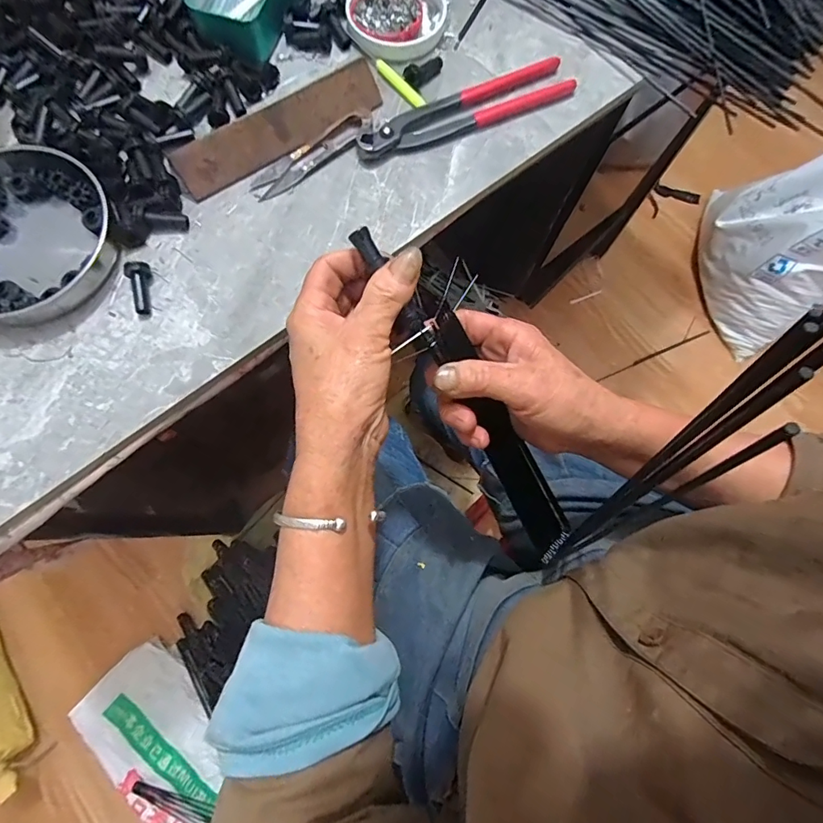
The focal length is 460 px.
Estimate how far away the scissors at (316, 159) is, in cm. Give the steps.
Opposite edges: (255, 194), (372, 116)
Real size across the line of sight ≈ 11.8 cm
Apparent size = √((372 - 255)² + (194 - 116)²) = 141 px
Depth = focal length × real size / apparent size = 460 × 11.8 / 141 = 38.5 cm
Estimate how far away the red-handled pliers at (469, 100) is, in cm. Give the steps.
Opposite edges: (358, 152), (556, 56)
Real size across the line of sight ≈ 18.7 cm
Apparent size = √((556 - 358)² + (152 - 56)²) = 220 px
Depth = focal length × real size / apparent size = 460 × 18.7 / 220 = 39.1 cm
